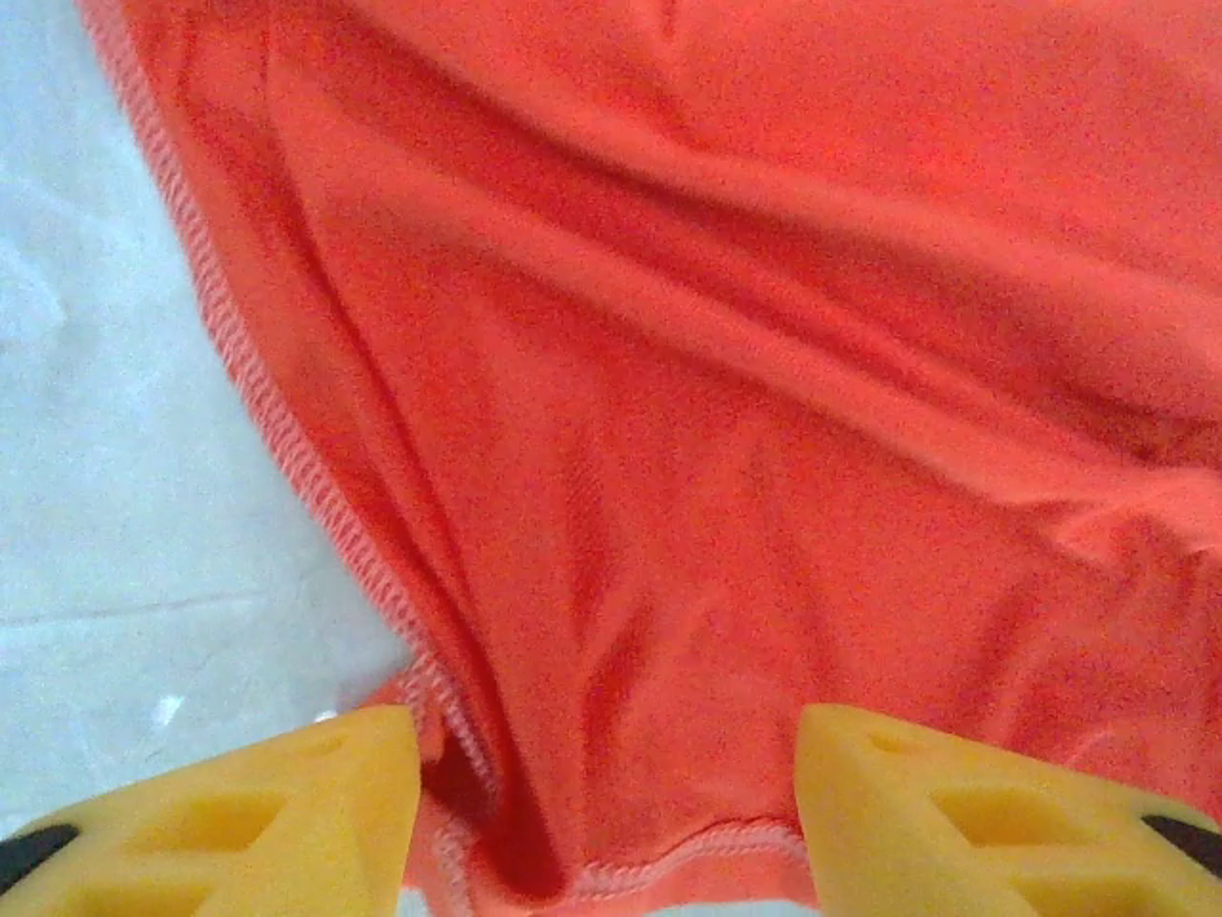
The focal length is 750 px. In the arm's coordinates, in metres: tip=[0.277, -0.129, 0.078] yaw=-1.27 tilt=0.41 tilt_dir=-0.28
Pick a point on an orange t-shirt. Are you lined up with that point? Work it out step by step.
Orange t-shirt: at (728, 363)
Where the gripper would land: (540, 613)
Offset right in the picture ≈ 0.040 m
Offset up in the picture ≈ 0.047 m
Picture right, in the arm's axes = (cos(yaw), sin(yaw)) = (cos(-1.27), sin(-1.27)) = (0.296, -0.955)
Picture up, in the arm's axes = (-sin(yaw), cos(yaw)) = (0.955, 0.296)
Move = offset right × picture right + offset up × picture up = 0.040 × (0.296, -0.955) + 0.047 × (0.955, 0.296) = (0.057, -0.024) m
Target = tip + move = (0.277, -0.129) + (0.057, -0.024) = (0.334, -0.153) m
Length of the move = √(0.057² + (-0.024)²) = 0.062 m
Lined up (within 0.02 m)? 0.062 ≥ 0.02, so no
